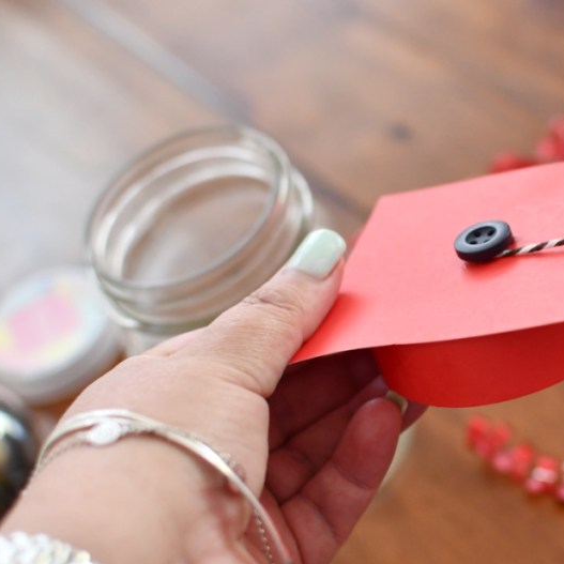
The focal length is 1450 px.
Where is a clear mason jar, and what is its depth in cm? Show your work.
Position in the image: (196, 229)
Edge pixels: (110, 304), (284, 152)
Apparent size = sqrt((284 - 110)^2 + (304 - 152)^2) = 231 px
Real size ≈ 7.7 cm
Depth = focal length * real size / apparent size = 1450 * 7.7 / 231 = 48.3 cm
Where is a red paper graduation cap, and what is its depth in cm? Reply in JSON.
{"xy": [517, 289], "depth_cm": 34.9}
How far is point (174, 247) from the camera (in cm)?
49.7
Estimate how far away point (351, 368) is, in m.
0.435
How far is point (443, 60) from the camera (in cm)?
57.2
